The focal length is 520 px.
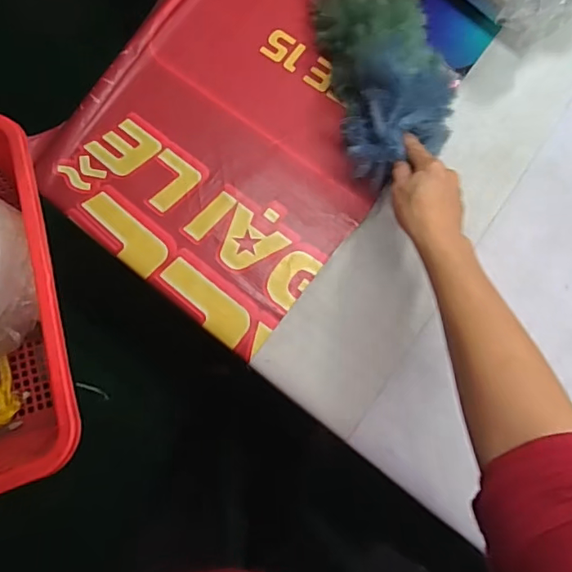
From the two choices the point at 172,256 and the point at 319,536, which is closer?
the point at 172,256

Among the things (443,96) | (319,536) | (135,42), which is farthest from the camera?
(319,536)

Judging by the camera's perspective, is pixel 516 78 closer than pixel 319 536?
Yes

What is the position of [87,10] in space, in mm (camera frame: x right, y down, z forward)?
(-799, -1116, 1893)

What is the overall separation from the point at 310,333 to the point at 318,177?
176 mm

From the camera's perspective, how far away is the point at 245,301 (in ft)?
1.885

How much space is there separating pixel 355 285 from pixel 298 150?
168 millimetres

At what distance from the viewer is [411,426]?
22.47 inches

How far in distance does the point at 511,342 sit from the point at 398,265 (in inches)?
8.48

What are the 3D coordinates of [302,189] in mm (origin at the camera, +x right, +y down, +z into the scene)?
(18, -116, 586)

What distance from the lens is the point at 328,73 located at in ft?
1.962

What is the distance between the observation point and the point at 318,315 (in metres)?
0.575

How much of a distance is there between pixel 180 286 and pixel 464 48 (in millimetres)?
438

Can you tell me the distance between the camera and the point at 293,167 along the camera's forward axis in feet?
1.922

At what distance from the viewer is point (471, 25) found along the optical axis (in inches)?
23.38

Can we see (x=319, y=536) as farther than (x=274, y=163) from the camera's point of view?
Yes

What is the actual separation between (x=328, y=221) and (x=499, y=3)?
0.311 metres

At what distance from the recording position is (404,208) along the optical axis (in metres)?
0.473

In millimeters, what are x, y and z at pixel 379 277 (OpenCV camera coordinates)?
(103, -16, 584)

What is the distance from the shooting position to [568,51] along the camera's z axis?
0.603 m

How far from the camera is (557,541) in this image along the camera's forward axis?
0.980ft

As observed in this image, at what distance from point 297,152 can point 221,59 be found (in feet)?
0.518

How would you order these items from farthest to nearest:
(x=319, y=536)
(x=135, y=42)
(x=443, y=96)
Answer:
(x=319, y=536) > (x=135, y=42) > (x=443, y=96)
